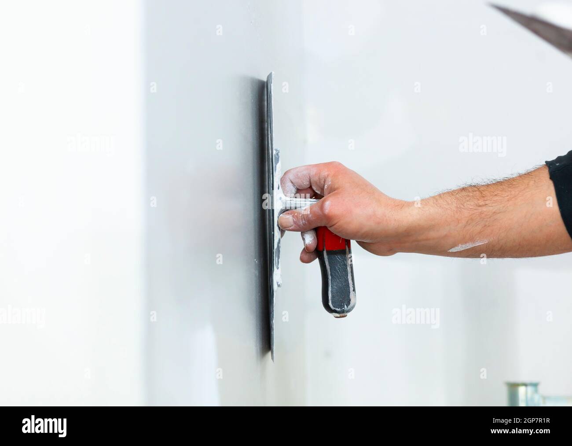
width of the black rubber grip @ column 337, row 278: 30 mm
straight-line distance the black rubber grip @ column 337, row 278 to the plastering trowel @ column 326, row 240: 39 mm
